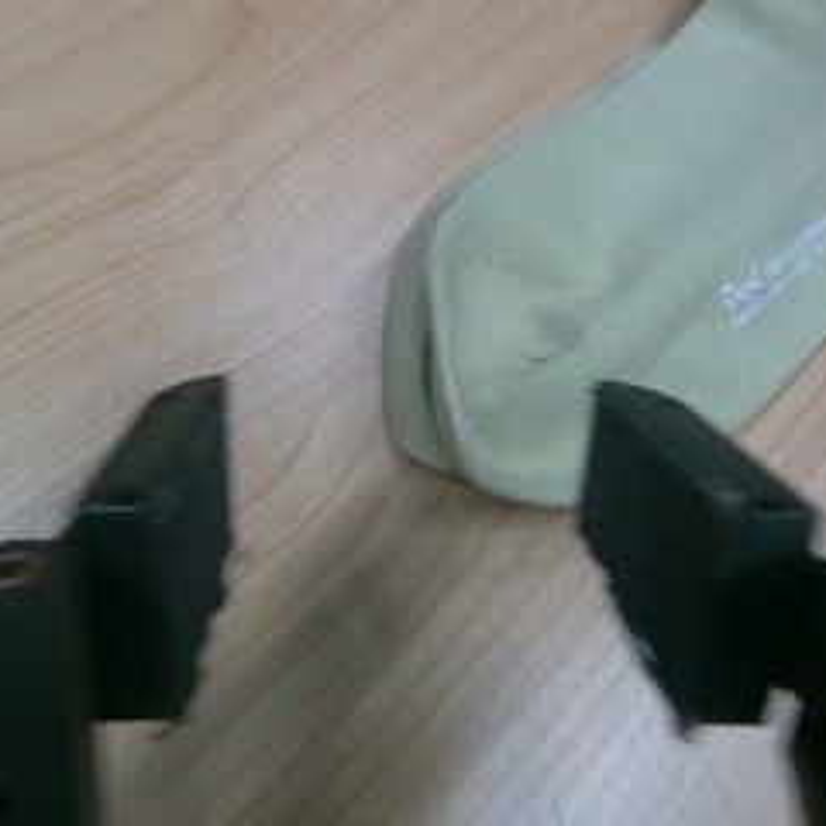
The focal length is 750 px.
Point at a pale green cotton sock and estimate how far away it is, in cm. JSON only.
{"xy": [665, 246], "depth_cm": 16.9}
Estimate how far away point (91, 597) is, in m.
0.073
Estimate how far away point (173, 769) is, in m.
0.120
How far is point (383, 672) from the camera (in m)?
0.129
